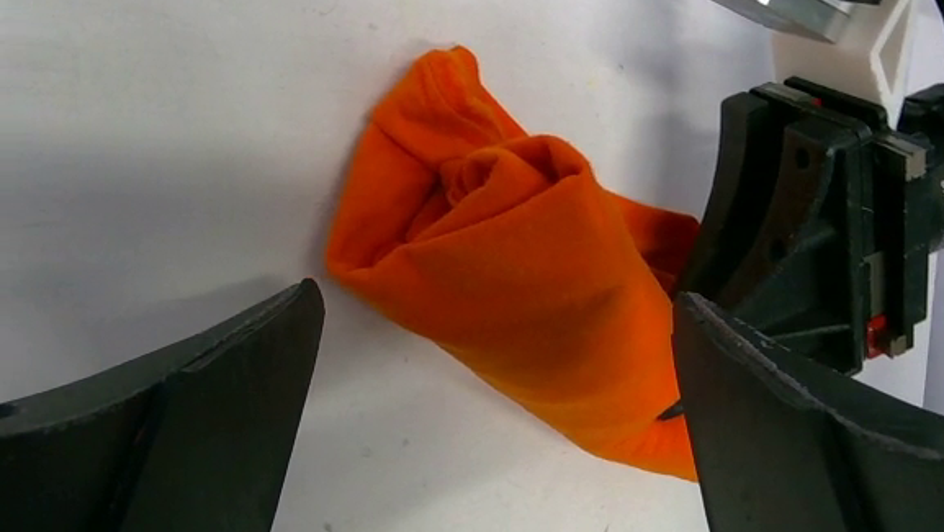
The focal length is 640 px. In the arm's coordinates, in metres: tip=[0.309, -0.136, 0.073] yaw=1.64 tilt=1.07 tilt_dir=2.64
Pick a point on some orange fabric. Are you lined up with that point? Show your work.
Orange fabric: pixel (478, 231)
Spot straight below the gripper: (446, 293)
Gap right in the image: about 0.003 m
Gap up in the image: about 0.016 m
Image right, in the arm's axes = (cos(yaw), sin(yaw)) = (cos(1.64), sin(1.64)) = (-0.069, 0.998)
Image up, in the arm's axes = (-sin(yaw), cos(yaw)) = (-0.998, -0.069)
Move = gap right * image right + gap up * image up = 0.003 * (-0.069, 0.998) + 0.016 * (-0.998, -0.069) = (-0.016, 0.002) m
Target = tip + move = (0.309, -0.136) + (-0.016, 0.002) = (0.293, -0.134) m
Distance to move = sqrt((-0.016)^2 + 0.002^2) = 0.016 m
Lined up (within 0.02 m)? 0.016 < 0.02, so yes
